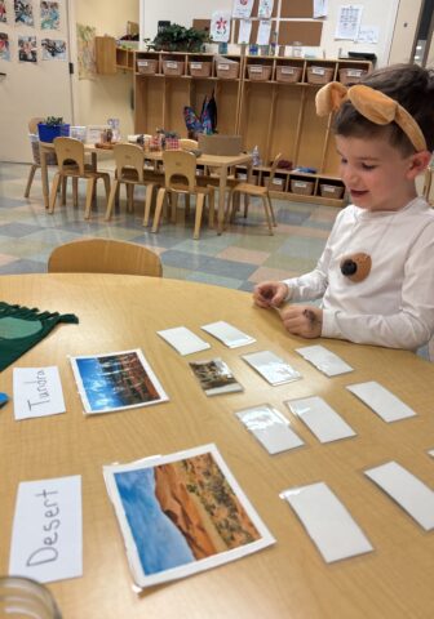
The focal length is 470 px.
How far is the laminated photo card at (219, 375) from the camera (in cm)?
90.1
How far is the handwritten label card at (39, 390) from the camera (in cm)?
81.4
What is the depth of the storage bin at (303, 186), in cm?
618.8
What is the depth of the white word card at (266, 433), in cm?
76.7
